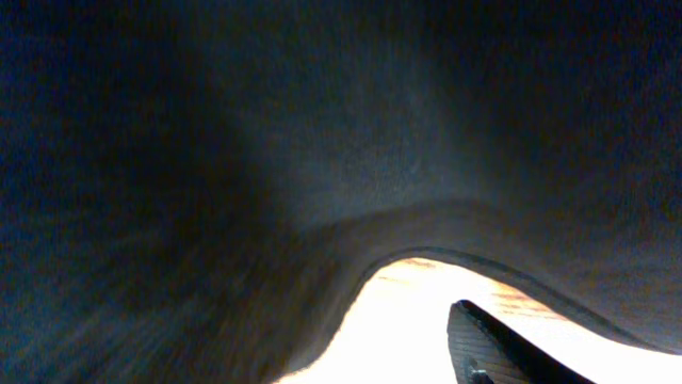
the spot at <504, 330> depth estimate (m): 0.072
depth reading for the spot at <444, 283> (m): 0.191
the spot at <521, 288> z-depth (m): 0.179
